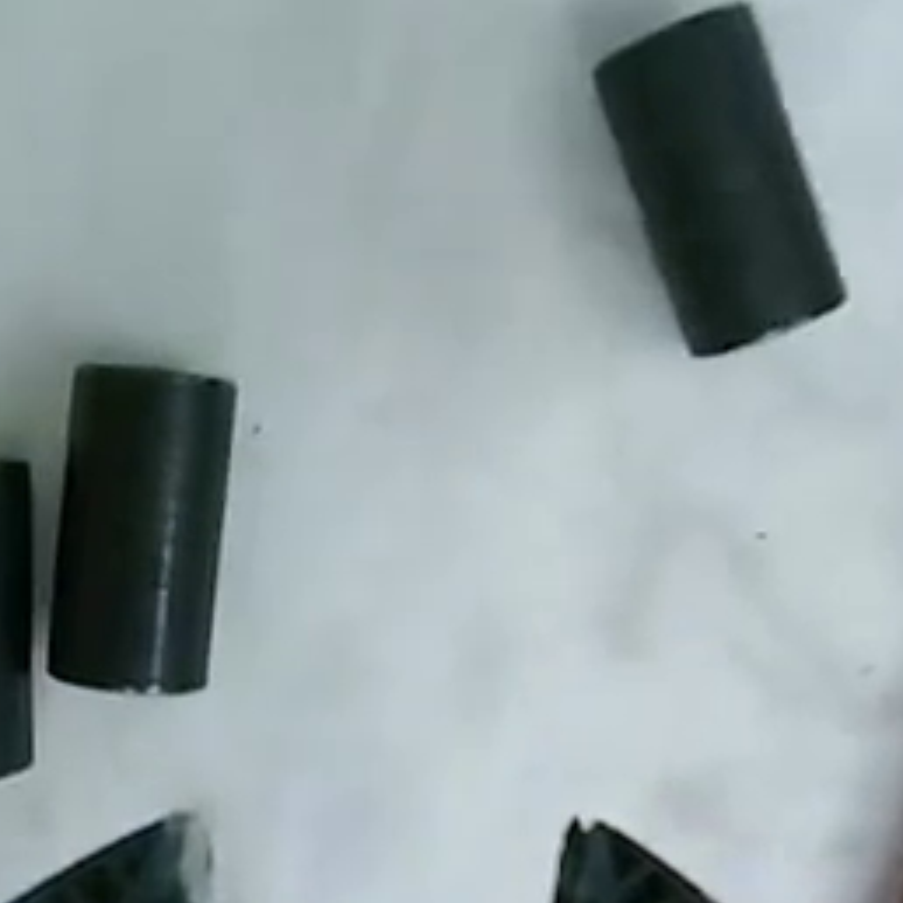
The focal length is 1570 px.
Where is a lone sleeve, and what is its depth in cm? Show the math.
Location: (719, 176)
Endpoints: (666, 27), (769, 336)
Span in the image = √((769 − 666)² + (336 − 27)²) = 326 px
Physical span ≈ 3.4 cm
Depth = focal length × physical span / span in the image = 1570 × 3.4 / 326 = 16.4 cm
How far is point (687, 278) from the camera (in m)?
0.171
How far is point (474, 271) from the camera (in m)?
0.179
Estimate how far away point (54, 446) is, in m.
0.177
